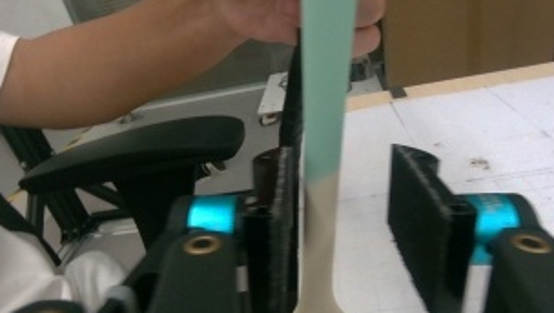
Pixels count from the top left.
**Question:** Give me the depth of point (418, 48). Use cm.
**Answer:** 173.9

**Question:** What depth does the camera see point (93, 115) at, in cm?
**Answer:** 35.7

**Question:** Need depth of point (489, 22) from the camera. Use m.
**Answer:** 1.647

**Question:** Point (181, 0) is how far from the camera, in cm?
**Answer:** 27.9

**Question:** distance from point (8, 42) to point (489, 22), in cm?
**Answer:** 178.8

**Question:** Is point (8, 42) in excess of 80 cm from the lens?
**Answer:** no

